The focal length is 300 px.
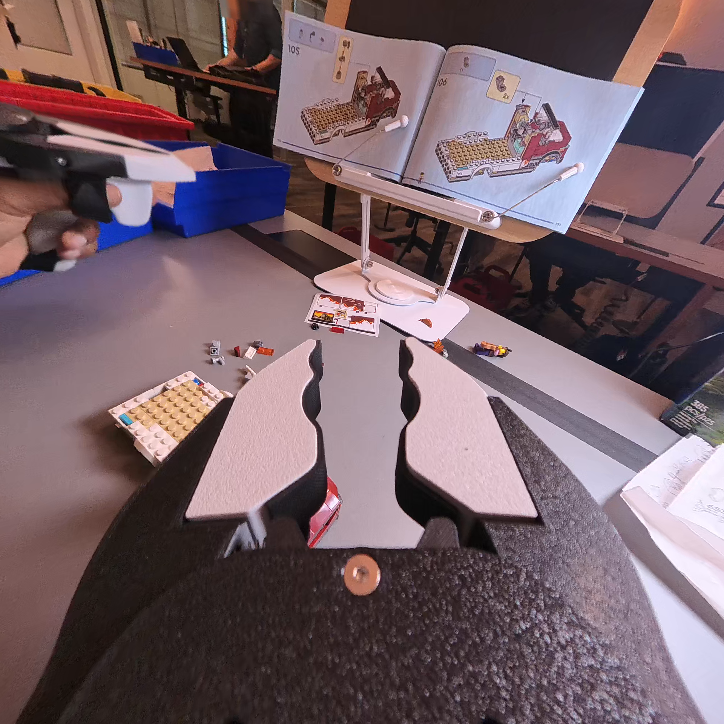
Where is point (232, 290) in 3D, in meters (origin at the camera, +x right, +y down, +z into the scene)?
(-0.180, -0.099, 0.420)

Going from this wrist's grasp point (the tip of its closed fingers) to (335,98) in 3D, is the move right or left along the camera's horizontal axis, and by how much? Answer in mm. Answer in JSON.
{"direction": "left", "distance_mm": 31}

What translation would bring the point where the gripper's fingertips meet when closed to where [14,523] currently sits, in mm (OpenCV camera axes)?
(-205, 104, 35)

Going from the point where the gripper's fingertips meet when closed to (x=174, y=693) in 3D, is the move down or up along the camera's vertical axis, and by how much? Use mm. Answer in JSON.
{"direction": "down", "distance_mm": 50}

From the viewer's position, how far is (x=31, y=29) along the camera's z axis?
4181 millimetres

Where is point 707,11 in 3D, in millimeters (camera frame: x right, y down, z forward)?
(1673, -1695, 1470)

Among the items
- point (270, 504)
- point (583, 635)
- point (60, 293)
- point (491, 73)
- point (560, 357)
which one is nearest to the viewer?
point (583, 635)

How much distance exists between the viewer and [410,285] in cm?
52.6

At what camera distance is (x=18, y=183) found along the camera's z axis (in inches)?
8.19

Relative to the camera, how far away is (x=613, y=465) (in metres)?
0.300

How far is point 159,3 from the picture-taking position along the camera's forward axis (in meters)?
4.294

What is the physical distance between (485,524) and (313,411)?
63 millimetres

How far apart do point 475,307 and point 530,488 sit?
0.493m

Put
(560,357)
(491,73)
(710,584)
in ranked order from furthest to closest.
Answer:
(560,357) → (491,73) → (710,584)

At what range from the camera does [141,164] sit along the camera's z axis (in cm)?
23.2

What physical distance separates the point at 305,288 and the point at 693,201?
282.2 cm

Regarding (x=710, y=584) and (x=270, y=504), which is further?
(x=710, y=584)

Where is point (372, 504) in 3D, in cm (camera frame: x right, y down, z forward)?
(0.8, 10.6, 22.7)

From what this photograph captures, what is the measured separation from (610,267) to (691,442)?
1.264 m

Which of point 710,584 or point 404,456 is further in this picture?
point 710,584

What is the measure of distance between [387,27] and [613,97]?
9.47 inches

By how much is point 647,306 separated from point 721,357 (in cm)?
169.4

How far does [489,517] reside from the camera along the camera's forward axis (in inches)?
2.44

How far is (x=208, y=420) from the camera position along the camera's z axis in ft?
0.278

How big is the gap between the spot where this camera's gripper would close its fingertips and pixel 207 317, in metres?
0.290

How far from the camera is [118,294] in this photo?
0.367 meters

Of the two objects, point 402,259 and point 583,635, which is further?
point 402,259
